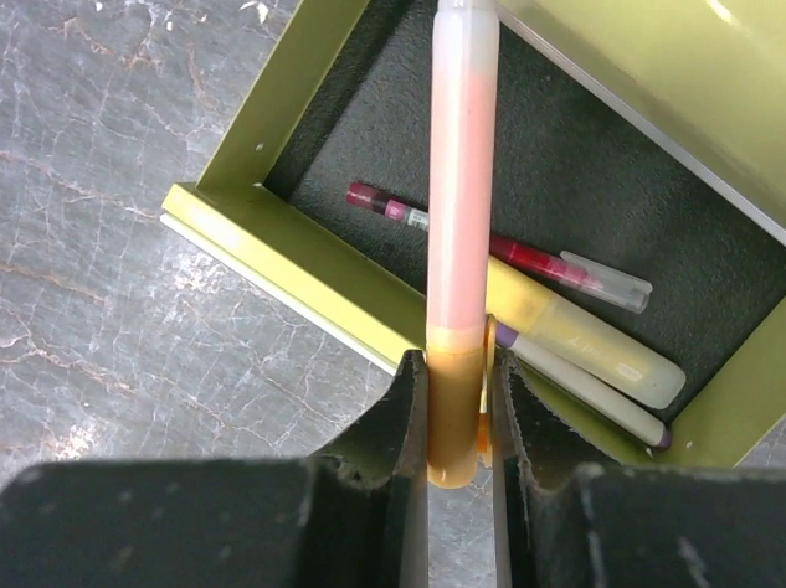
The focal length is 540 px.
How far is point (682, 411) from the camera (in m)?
0.263
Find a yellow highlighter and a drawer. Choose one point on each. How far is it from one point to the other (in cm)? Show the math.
Yellow highlighter: at (537, 313), depth ≈ 23.5 cm
Drawer: at (749, 321), depth ≈ 25.2 cm
Difference across the image ≈ 10.3 cm
Depth difference = 25.2 − 23.5 = 1.7 cm
Distance = √(difference across the image² + depth difference²) = √(10.3² + 1.7²) = 10.4 cm
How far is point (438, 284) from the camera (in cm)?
12.4
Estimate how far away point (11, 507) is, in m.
0.033
